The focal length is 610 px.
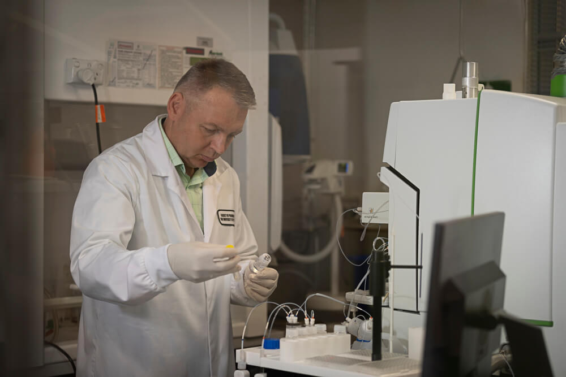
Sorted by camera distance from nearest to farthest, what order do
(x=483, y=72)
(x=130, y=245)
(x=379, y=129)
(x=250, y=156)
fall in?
(x=130, y=245)
(x=250, y=156)
(x=483, y=72)
(x=379, y=129)

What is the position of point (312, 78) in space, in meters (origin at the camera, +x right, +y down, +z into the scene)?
(0.20, -0.73, 4.01)

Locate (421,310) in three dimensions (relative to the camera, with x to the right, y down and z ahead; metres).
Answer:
(0.33, 0.29, 1.44)

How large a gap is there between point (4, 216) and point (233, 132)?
0.76 m

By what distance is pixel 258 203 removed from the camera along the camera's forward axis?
2732 millimetres

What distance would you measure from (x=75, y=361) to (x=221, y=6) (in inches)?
62.0

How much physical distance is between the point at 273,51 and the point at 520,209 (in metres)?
2.22

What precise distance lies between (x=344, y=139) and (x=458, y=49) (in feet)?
3.07

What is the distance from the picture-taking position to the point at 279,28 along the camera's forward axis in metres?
3.48

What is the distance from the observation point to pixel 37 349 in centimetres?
217

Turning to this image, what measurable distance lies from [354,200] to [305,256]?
1.75ft

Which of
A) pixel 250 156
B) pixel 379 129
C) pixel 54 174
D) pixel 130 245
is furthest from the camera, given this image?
pixel 379 129

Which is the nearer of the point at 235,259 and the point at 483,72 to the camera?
the point at 235,259

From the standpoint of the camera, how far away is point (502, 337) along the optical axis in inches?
54.9

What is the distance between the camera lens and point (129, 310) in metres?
1.66

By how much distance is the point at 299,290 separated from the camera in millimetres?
3734

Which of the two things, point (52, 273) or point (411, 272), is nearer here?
point (411, 272)

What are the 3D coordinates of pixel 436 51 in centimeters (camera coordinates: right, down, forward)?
(91, -81, 358)

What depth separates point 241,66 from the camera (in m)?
2.69

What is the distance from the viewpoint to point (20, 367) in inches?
45.4

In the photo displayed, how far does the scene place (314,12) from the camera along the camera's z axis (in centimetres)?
395

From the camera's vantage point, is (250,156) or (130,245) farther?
(250,156)

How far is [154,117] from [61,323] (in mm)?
898
